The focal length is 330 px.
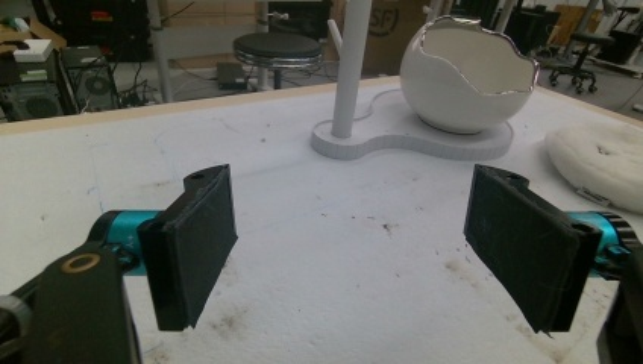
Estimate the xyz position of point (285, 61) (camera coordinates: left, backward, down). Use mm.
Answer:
(117, -1073, -394)

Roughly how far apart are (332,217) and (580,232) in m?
0.188

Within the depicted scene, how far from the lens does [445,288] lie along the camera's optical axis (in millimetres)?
203

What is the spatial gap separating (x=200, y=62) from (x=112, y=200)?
2427 millimetres

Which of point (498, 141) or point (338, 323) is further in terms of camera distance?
point (498, 141)

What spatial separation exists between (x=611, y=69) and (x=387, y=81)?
4.081 m

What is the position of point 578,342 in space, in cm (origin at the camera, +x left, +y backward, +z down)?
(-14.3, -18.2, 8.9)

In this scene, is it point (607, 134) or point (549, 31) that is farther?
point (549, 31)

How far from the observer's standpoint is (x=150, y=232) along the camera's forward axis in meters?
0.065

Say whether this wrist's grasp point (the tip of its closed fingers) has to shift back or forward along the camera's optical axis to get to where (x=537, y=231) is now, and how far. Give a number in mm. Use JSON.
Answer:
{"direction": "back", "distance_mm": 39}

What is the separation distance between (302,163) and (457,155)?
0.523 ft

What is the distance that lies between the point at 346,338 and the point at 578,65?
152.64 inches

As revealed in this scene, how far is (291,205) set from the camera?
0.253 m

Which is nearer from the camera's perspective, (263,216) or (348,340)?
(348,340)

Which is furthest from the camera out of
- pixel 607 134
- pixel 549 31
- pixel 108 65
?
pixel 549 31

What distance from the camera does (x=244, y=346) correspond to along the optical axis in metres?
0.161

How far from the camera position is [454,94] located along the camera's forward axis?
1.030ft

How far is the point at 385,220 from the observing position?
0.820 ft

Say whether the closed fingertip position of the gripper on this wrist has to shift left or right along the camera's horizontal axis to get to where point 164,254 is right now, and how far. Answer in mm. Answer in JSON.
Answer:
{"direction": "left", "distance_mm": 41}

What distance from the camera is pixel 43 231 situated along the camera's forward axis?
0.208 metres

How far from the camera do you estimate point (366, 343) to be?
0.169m

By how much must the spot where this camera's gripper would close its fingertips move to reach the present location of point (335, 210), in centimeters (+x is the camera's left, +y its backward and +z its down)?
(-0.1, -14.1, 1.4)

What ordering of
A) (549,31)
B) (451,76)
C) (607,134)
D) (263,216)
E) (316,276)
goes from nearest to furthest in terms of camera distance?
(316,276) → (263,216) → (451,76) → (607,134) → (549,31)

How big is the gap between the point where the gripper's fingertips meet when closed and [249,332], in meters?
0.099

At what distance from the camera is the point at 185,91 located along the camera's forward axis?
6.752ft

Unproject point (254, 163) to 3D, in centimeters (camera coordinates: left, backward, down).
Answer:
(6.1, -29.7, -1.7)

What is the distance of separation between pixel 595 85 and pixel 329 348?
12.912 ft
